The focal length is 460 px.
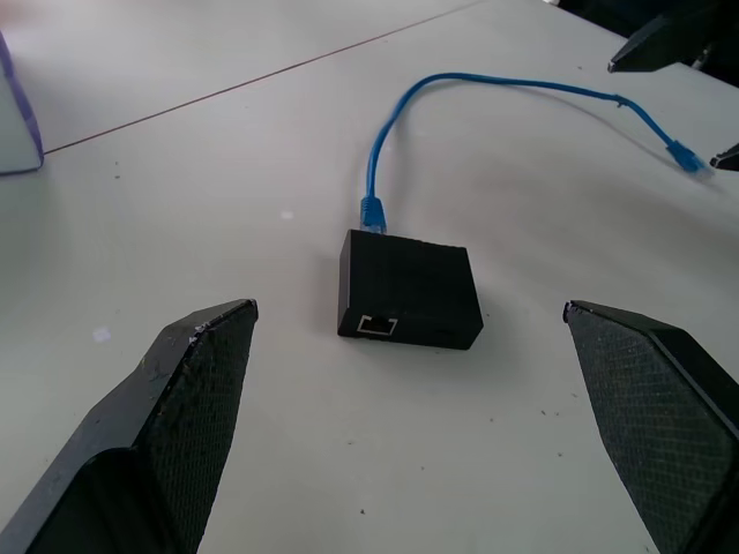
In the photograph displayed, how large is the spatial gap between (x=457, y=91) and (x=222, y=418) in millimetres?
328

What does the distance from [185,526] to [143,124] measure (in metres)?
0.235

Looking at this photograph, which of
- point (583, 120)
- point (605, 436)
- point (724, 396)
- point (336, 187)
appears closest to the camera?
point (724, 396)

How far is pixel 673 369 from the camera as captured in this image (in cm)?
6.8

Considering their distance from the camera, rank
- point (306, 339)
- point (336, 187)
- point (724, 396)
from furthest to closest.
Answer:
point (336, 187) > point (306, 339) > point (724, 396)

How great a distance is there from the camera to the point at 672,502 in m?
0.066

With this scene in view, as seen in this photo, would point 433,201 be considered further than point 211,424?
Yes

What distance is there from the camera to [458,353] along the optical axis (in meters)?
0.184

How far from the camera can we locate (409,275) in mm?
184

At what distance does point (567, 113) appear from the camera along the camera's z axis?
1.189 ft

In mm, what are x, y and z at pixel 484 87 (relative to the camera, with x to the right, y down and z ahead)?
(92, -154, 364)

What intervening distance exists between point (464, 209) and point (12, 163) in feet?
0.705

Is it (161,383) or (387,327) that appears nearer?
(161,383)

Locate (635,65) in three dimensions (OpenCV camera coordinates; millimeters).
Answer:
(139, -112, 234)

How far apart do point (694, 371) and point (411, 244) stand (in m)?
0.136

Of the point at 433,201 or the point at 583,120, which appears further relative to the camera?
the point at 583,120

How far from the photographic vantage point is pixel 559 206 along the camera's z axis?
0.272 meters

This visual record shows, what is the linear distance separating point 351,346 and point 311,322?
0.061 feet

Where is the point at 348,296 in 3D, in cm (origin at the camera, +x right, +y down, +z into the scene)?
(-0.8, 0.7, 17.1)

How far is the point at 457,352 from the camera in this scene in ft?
0.606

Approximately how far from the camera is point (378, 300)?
17.1 centimetres

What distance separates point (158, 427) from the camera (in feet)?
0.195

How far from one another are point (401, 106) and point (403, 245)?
0.150 meters
